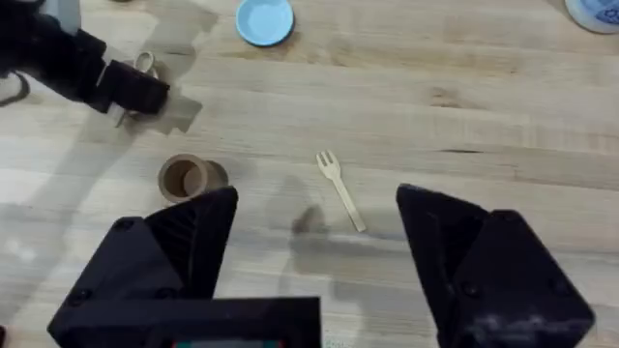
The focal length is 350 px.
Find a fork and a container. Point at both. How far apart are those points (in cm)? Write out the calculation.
Fork: pixel (340, 186), depth ≈ 45.0 cm
Container: pixel (186, 179), depth ≈ 43.4 cm
Offset in the image plane ≈ 19.2 cm
Depth offset = 45.0 - 43.4 = 1.6 cm
Distance = √(offset in the image plane² + depth offset²) = √(19.2² + 1.6²) = 19.3 cm
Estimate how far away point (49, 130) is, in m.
0.479
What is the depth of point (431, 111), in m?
0.465
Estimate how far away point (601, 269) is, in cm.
43.0
